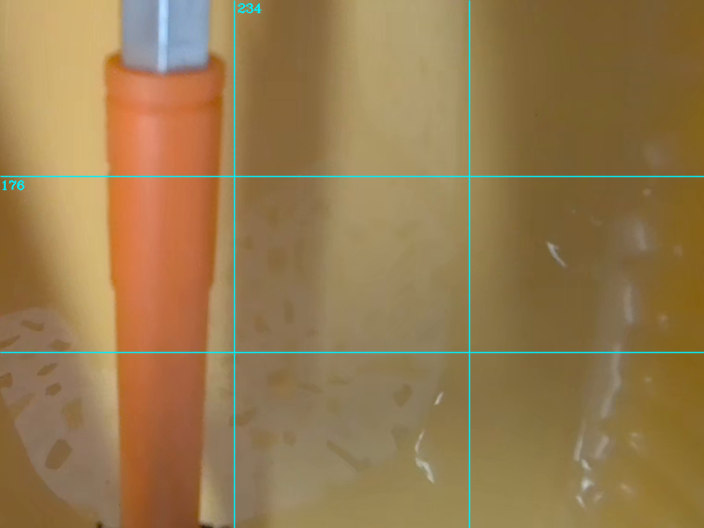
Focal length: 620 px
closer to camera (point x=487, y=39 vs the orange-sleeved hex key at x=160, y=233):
The orange-sleeved hex key at x=160, y=233.
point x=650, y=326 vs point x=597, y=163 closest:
Point x=597, y=163.
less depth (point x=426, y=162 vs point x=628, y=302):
Point x=426, y=162.
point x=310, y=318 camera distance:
4.5 inches.
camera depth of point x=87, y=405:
4.1 inches.
